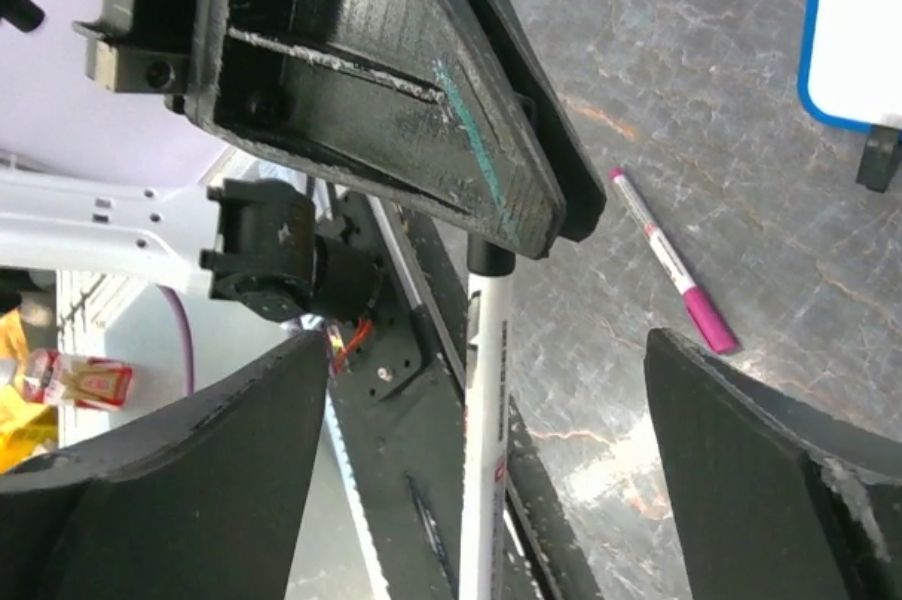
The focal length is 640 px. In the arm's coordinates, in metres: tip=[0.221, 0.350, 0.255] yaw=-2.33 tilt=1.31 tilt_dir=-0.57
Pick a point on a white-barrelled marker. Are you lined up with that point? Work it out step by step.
White-barrelled marker: pixel (482, 413)
Where the gripper would land if it went straight down: (488, 342)
Error right in the picture ≈ -0.005 m
Error up in the picture ≈ -0.015 m
Picture right, in the arm's axes = (cos(yaw), sin(yaw)) = (cos(-2.33), sin(-2.33)) = (-0.688, -0.725)
Picture up, in the arm's axes = (-sin(yaw), cos(yaw)) = (0.725, -0.688)
Move = error right × picture right + error up × picture up = -0.005 × (-0.688, -0.725) + (-0.015) × (0.725, -0.688) = (-0.007, 0.014) m
Goal = tip + move = (0.221, 0.350) + (-0.007, 0.014) = (0.214, 0.364) m
Length of the move = √((-0.007)² + 0.014²) = 0.016 m
Lined up (within 0.02 m)? 0.016 < 0.02, so yes
